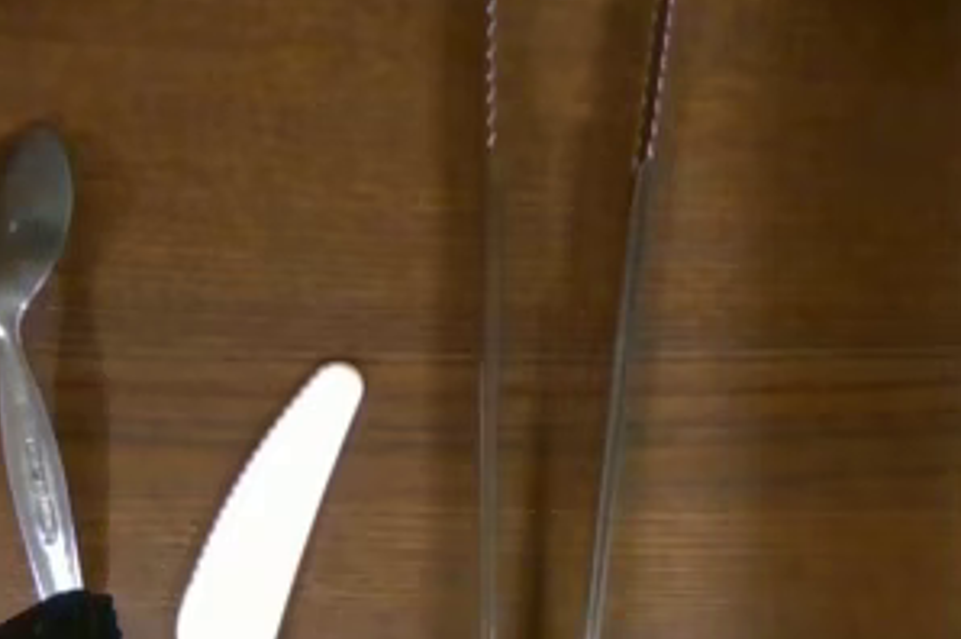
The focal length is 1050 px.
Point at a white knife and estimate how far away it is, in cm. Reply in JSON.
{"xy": [243, 579], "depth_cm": 23.8}
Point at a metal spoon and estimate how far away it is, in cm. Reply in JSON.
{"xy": [14, 237], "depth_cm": 23.3}
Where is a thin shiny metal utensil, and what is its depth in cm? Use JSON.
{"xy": [665, 11], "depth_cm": 24.9}
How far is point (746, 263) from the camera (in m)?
0.250
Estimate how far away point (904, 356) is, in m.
0.253
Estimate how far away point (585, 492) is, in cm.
24.6
